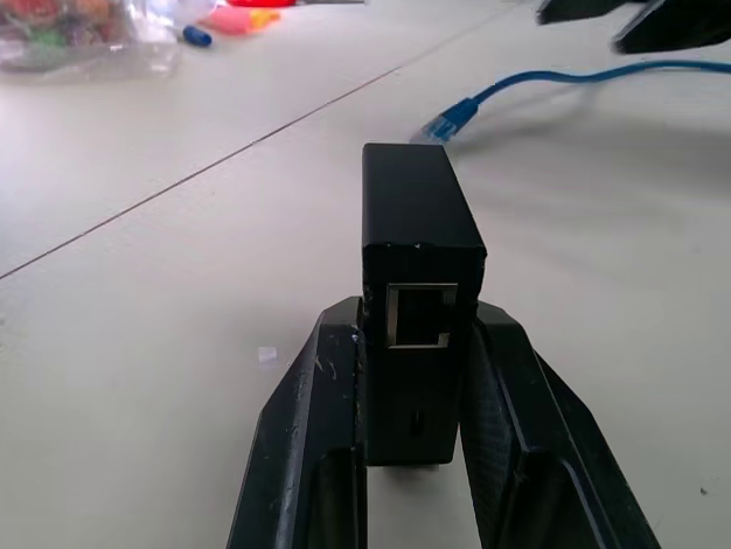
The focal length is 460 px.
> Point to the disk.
No disk in this image.
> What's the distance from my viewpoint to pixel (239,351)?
Approximately 13.2 cm.
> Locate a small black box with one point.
(417,298)
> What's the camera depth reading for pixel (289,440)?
Approximately 6.2 cm.
